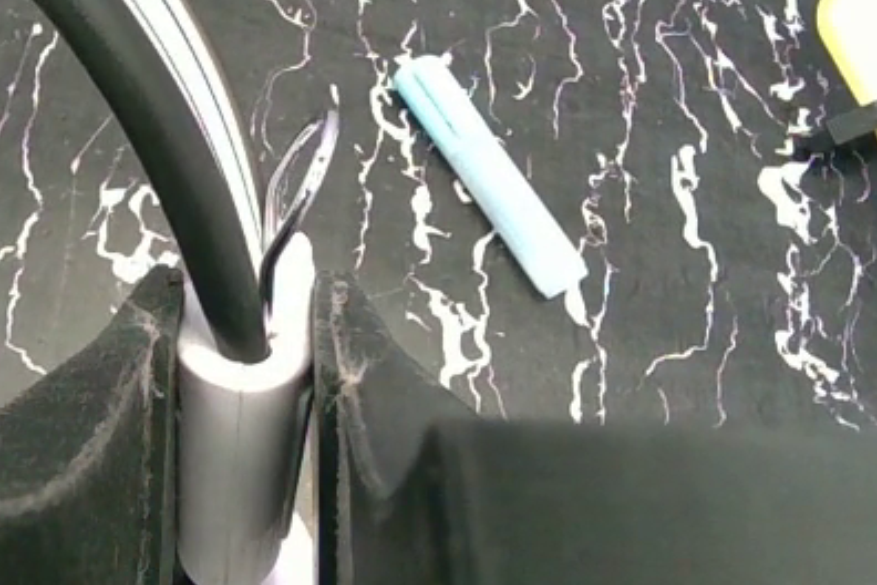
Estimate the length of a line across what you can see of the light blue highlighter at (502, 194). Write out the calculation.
Physical span ≈ 11.7 cm
Endpoints: (408, 60), (569, 288)
Span in pixels = √((569 - 408)² + (288 - 60)²) = 279 px
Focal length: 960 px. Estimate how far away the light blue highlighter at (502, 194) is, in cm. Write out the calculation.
Distance = focal length × physical span / span in pixels = 960 × 11.7 / 279 = 40.3 cm
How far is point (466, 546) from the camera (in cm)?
4.0
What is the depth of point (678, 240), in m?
0.427
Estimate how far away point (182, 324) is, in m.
0.125
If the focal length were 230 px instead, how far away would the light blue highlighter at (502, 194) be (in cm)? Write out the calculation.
Distance = focal length × physical span / span in pixels = 230 × 11.7 / 279 = 9.6 cm
